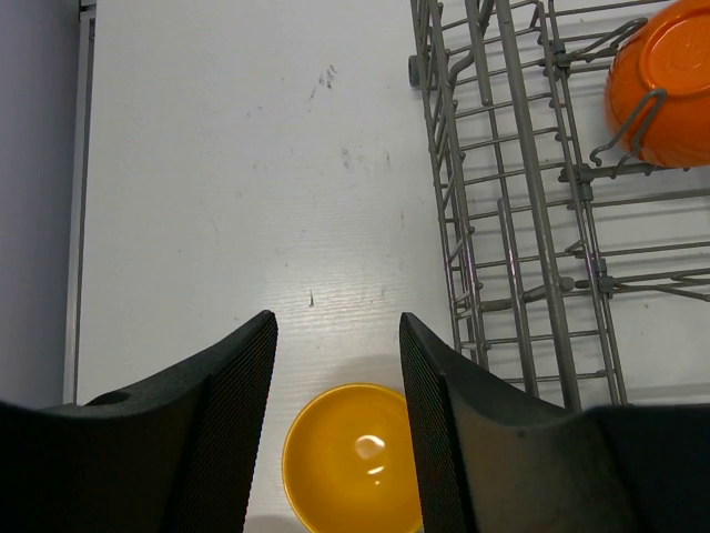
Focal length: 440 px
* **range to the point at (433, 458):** 9.0 cm.
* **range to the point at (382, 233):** 38.1 cm.
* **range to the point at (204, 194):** 40.6 cm.
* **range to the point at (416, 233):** 37.7 cm.
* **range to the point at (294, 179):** 39.9 cm.
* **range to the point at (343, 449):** 33.5 cm.
